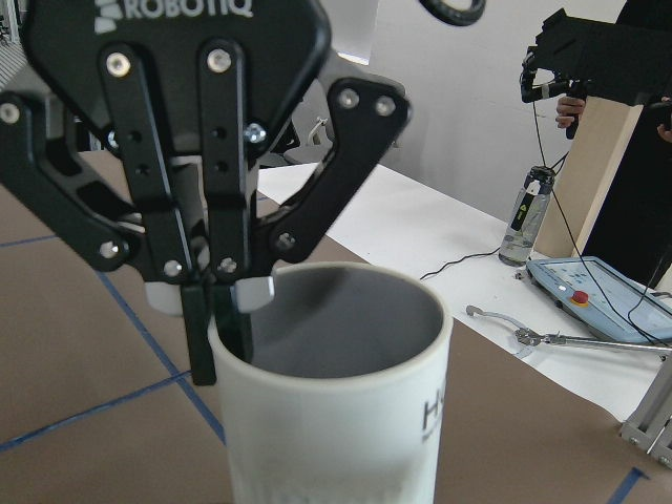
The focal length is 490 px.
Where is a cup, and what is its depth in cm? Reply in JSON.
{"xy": [332, 412], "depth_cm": 15.9}
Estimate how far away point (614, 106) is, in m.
1.066
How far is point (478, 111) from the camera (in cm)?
271.9
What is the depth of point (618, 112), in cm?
106.4
